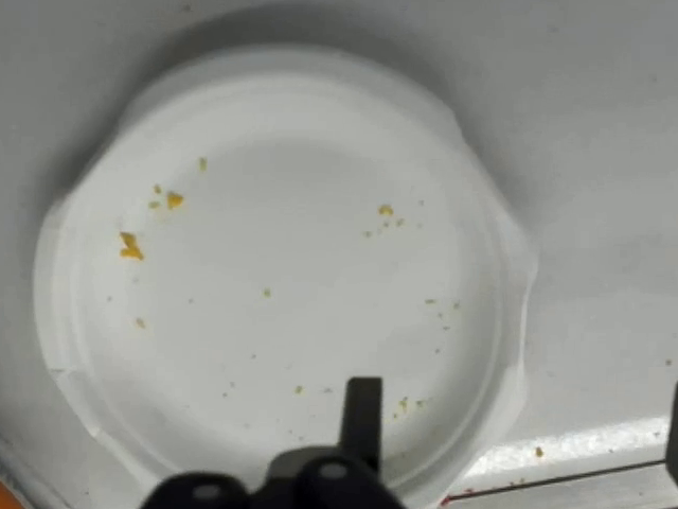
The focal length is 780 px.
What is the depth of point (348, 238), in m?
0.231
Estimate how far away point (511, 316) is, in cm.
22.5
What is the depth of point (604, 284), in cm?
23.3
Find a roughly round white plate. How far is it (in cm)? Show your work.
Location: (285, 252)
Endpoints: (40, 244), (525, 297)
Span in the image = sqrt((525 - 40)^2 + (297 - 244)^2) = 488 px
Real span ≈ 14.2 cm
Depth = focal length * real span / span in the image = 780 * 14.2 / 488 = 22.7 cm
